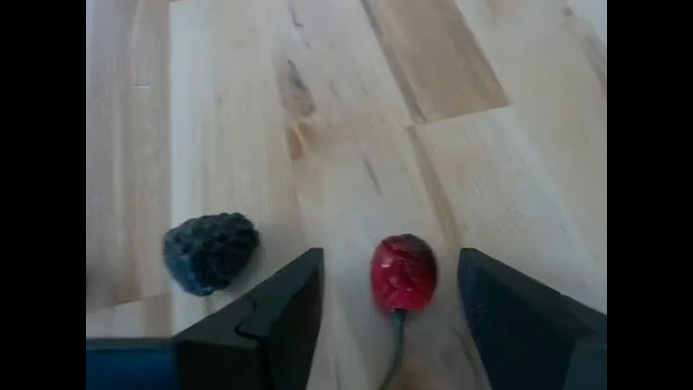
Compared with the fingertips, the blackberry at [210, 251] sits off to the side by 0.053 m to the left.
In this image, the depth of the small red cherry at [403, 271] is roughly 0.096 m.
